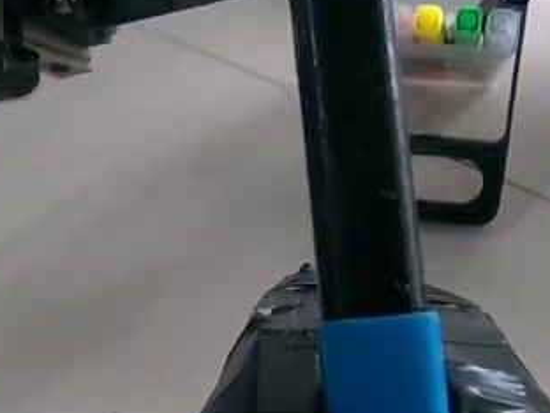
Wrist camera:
the surface at <332, 219> z distance from camera (centimeters) = 6.4
closest to lens, the surface at <529, 221> or the surface at <34, 2> = surface at <34, 2>
point-to-point distance the surface at <344, 57>–the surface at <242, 73> (centimeters) = 34.3
the surface at <349, 203> camera depth (centimeters) = 6.3
the surface at <471, 99> depth (centimeters) = 34.7
distance between the surface at <471, 99> and the surface at <332, 219> (centimeters) = 30.3
the surface at <242, 73> depth (from camera) (centimeters) = 40.1
the surface at <344, 57> observed depth (centimeters) = 6.5
